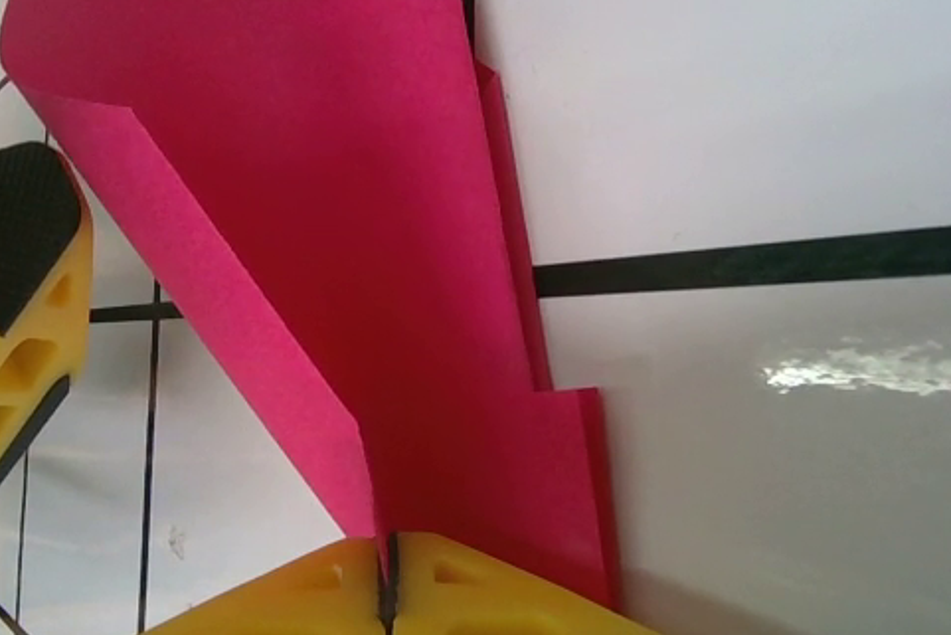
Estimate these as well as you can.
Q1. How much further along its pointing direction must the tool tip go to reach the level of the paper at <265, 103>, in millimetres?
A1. 55 millimetres.

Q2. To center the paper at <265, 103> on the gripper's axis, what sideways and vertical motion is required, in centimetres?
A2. 1.9 centimetres to the left / 4.4 centimetres up.

